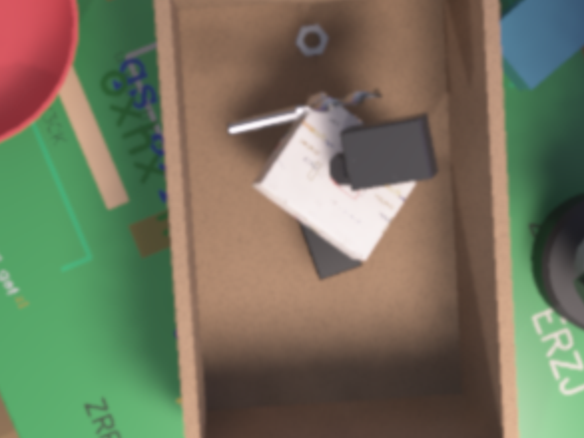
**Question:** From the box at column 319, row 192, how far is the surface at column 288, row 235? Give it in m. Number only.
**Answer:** 0.075

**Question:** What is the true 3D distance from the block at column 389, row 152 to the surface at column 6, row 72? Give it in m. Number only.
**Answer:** 0.278

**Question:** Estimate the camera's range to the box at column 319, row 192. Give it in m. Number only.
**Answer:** 0.684

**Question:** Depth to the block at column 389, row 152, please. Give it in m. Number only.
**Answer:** 0.632

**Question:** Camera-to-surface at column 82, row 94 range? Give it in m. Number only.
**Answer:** 0.735

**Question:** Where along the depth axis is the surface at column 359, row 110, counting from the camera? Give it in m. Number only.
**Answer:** 0.744

